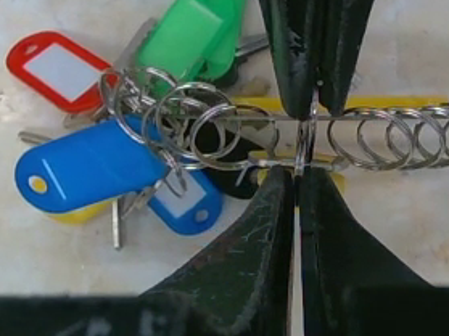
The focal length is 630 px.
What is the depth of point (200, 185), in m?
0.227
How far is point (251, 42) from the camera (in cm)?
24.9
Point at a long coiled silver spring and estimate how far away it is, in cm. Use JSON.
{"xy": [163, 111], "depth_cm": 16.7}
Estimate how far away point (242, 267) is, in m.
0.086
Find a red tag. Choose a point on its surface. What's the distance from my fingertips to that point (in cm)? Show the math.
Where the fingertips would meet: pixel (302, 179), depth ≈ 14.9 cm
Red tag: pixel (49, 63), depth ≈ 20.8 cm
Ahead = object depth − fingertip depth = 20.8 − 14.9 = 5.9 cm
Right of the fingertips ≈ -8.5 cm
Down from the fingertips ≈ -3.0 cm
Straight-line distance = √(ahead² + right² + down²) = √(5.9² + (-8.5)² + (-3.0)²) = 10.8 cm
